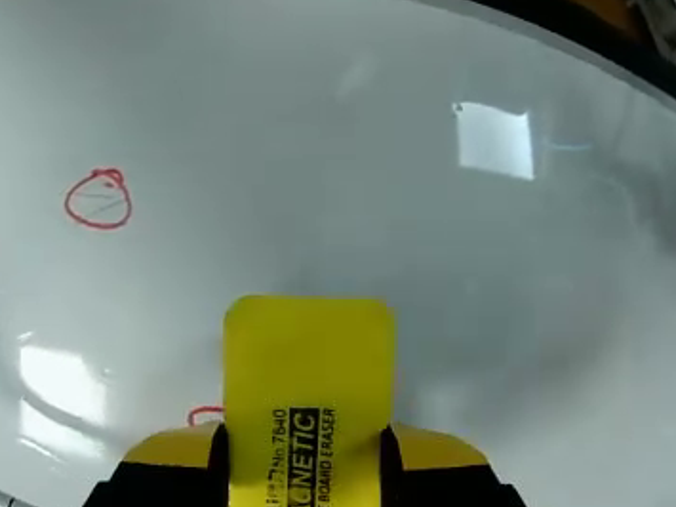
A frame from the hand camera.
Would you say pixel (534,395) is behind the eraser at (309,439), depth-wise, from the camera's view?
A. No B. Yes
B.
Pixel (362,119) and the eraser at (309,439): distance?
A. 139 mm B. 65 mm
A.
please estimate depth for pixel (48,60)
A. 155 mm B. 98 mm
A.
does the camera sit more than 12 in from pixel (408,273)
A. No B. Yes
A.
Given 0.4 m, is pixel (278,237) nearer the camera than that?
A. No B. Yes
B.
